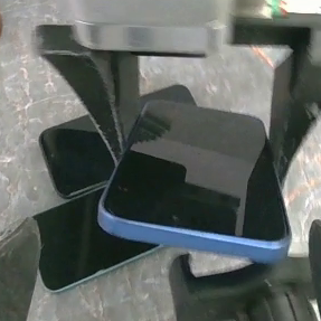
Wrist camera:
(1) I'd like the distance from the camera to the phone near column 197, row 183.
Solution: 20 cm
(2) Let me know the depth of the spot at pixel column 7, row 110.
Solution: 47 cm
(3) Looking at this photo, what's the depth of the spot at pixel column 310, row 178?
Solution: 42 cm
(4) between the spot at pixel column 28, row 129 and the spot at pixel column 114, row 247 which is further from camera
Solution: The spot at pixel column 28, row 129
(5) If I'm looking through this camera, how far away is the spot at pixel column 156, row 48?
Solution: 13 cm
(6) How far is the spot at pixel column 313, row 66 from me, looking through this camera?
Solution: 17 cm
